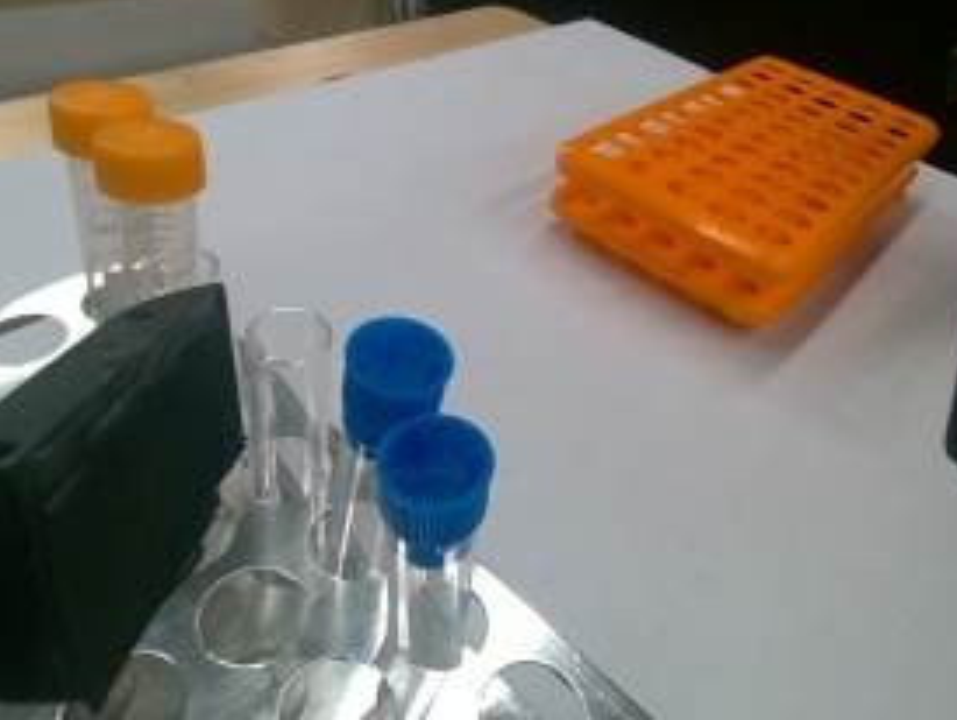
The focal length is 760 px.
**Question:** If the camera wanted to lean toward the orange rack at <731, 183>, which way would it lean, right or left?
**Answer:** Right.

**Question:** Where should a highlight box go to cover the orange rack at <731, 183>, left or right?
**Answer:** Right.

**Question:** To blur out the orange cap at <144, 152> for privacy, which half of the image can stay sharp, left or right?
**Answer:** Right.

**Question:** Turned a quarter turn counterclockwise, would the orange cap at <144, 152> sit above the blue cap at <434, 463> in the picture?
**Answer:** No.

